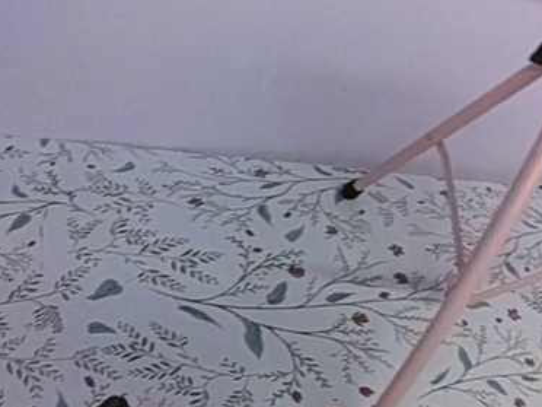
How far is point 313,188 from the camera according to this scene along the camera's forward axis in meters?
0.563

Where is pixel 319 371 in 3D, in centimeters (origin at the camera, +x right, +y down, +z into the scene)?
(3.6, 13.4, 38.1)

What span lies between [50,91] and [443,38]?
443 millimetres

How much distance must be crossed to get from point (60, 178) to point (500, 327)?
0.474m

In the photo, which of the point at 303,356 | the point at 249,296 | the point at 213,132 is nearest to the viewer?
the point at 303,356

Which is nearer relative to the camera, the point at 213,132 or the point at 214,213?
the point at 214,213

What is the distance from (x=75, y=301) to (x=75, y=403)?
0.093 metres

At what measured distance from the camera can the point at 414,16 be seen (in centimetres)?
49.6

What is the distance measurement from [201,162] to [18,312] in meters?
0.269

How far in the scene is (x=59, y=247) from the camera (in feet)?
1.398

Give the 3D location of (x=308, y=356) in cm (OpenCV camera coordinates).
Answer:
(2.8, 12.4, 39.1)

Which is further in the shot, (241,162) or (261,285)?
(241,162)

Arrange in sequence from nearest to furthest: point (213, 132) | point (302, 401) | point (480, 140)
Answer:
point (302, 401), point (213, 132), point (480, 140)

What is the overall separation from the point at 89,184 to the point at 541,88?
564mm

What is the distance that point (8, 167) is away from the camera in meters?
0.490

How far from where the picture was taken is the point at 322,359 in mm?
390

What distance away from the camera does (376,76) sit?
0.540 metres

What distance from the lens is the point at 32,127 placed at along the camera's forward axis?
527 mm

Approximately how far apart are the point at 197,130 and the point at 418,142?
0.832 ft

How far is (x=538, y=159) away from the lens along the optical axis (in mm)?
267

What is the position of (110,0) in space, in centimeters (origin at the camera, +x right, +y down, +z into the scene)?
(-16.4, -19.6, 44.8)

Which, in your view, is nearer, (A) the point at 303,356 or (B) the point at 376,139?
(A) the point at 303,356

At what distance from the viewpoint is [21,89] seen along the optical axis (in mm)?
495
